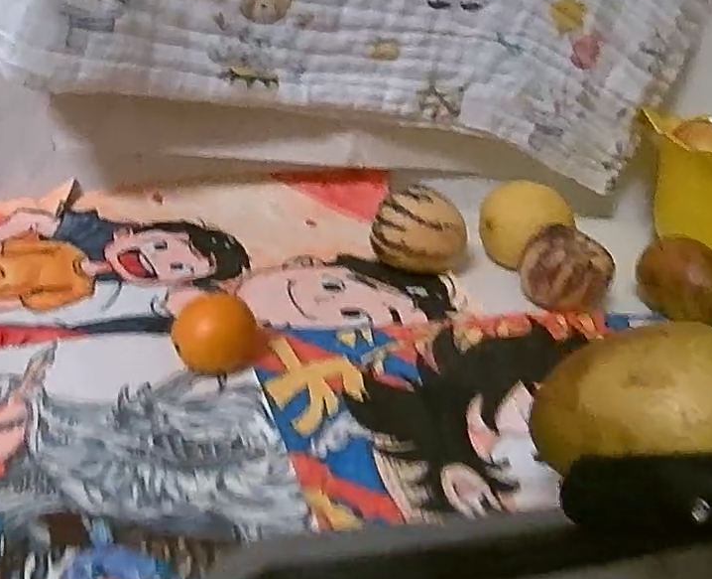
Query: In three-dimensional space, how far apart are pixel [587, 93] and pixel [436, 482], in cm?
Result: Around 32.6cm.
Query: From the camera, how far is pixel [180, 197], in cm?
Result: 44.7cm or so.
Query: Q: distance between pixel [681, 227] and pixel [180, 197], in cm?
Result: It's about 33.1cm.
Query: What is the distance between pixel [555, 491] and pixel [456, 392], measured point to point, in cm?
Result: My estimate is 6.8cm.
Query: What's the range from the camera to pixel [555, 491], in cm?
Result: The camera is 27.0cm from pixel [555, 491].
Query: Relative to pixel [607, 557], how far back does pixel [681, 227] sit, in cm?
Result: 23.9cm.
